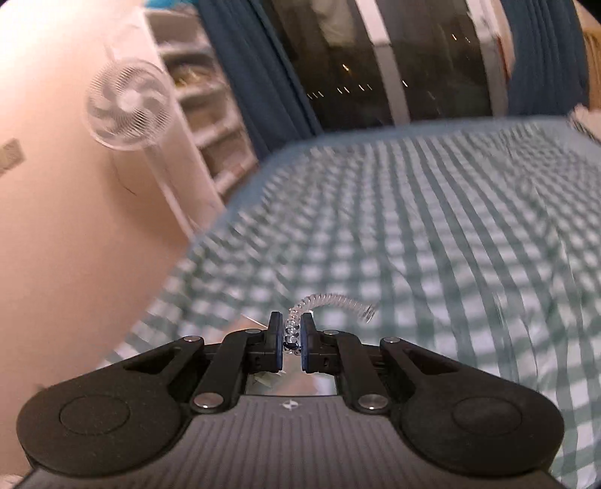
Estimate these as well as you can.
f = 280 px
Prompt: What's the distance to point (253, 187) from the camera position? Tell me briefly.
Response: The camera sees point (253, 187) at a depth of 107.0 centimetres.

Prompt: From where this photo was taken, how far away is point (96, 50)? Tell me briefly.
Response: The distance between the lens and point (96, 50) is 76.3 centimetres.

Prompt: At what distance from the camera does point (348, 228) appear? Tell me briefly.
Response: The camera sees point (348, 228) at a depth of 64.0 centimetres.

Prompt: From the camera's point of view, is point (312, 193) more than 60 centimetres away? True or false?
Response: true

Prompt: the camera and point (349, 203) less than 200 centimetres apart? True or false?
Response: true

